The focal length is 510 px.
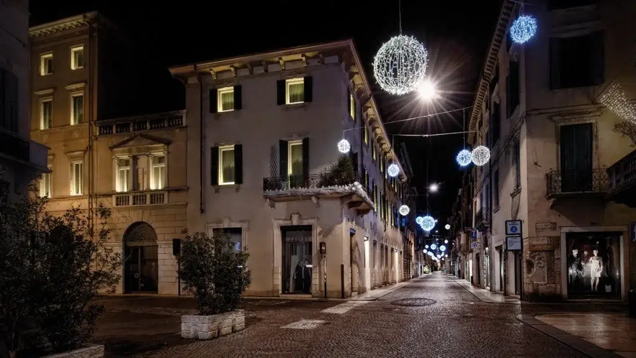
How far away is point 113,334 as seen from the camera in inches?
492

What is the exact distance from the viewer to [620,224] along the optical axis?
1950 centimetres

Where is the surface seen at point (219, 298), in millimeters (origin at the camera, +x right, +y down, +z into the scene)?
(-2299, 2778, 12008)

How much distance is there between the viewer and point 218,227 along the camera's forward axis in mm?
26266

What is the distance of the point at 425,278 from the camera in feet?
222

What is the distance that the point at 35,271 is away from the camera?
7.03m

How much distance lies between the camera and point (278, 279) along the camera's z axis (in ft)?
81.3

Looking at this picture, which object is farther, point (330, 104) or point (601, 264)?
point (330, 104)

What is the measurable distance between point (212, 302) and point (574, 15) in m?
17.8

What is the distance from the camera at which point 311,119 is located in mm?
24984

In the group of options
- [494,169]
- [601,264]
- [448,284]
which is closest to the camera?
[601,264]

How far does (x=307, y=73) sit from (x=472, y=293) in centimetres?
1465

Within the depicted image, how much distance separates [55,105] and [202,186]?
10833 millimetres

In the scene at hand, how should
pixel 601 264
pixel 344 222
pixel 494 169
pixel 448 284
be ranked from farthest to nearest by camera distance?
pixel 448 284 > pixel 494 169 > pixel 344 222 > pixel 601 264

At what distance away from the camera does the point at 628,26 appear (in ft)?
63.4

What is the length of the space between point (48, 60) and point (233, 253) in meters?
24.4

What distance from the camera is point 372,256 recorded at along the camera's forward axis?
108 ft

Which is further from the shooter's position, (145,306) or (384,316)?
(145,306)

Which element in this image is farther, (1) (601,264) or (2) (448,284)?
(2) (448,284)

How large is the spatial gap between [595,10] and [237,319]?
17797mm

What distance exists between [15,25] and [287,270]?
15.2 m

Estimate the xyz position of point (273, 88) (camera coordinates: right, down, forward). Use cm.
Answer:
(-223, -454, 2586)

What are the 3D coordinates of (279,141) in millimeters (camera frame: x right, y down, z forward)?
(-1919, -1858, 25422)
